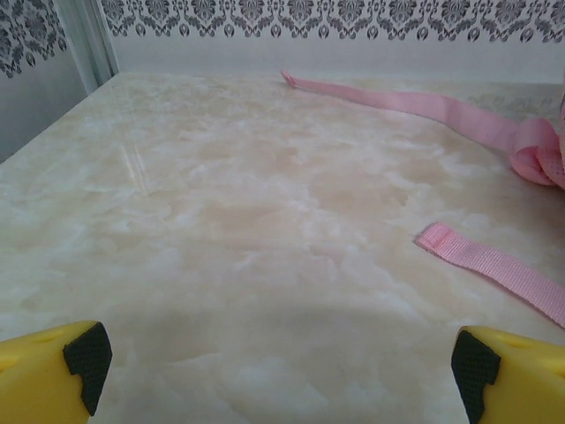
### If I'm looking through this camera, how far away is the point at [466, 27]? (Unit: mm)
Maybe 406 mm.

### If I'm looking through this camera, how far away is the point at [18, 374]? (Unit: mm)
Maybe 65 mm.

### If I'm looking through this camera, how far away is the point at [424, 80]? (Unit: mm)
Maybe 419 mm.

